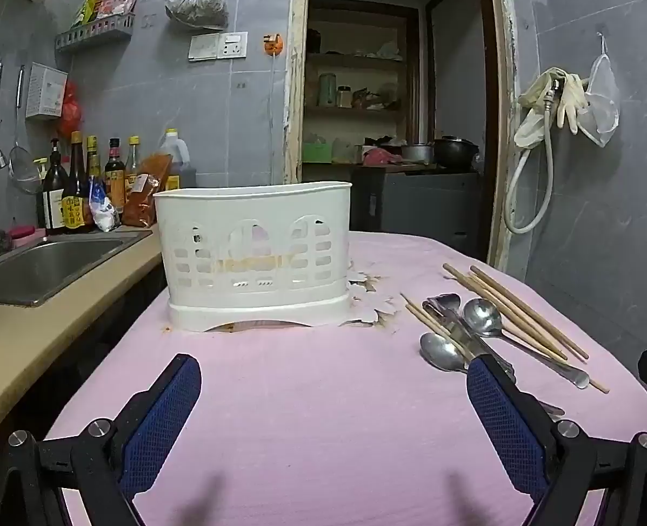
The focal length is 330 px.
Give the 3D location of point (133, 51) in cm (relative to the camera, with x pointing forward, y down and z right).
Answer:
(74.1, -64.8, -58.6)

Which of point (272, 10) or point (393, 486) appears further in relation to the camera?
point (272, 10)

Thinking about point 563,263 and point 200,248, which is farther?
point 563,263

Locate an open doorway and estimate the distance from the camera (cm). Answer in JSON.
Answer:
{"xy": [382, 88], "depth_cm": 207.7}

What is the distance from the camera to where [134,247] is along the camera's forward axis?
0.571m

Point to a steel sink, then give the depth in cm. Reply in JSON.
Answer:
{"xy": [47, 267], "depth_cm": 60.7}

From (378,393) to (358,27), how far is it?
2477mm

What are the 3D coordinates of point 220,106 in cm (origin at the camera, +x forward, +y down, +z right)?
(83.3, -43.9, -29.1)

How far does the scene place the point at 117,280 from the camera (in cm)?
40.0

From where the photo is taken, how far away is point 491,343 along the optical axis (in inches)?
10.95

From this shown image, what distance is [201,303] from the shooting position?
0.293 m

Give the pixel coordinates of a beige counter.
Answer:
(5,359)

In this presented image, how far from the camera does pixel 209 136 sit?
2.801 ft

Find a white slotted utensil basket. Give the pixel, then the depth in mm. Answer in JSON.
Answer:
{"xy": [252, 251], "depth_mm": 279}

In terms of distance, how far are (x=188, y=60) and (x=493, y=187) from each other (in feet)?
3.501

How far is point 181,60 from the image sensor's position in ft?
2.538

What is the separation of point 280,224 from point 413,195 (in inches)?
45.22

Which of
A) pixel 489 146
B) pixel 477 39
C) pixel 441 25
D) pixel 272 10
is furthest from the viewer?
pixel 441 25

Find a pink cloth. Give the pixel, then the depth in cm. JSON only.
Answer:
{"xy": [318, 440], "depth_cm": 16.9}

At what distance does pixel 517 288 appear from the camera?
0.398 metres

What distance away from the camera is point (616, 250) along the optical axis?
61.9 centimetres

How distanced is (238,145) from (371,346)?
2.530 ft
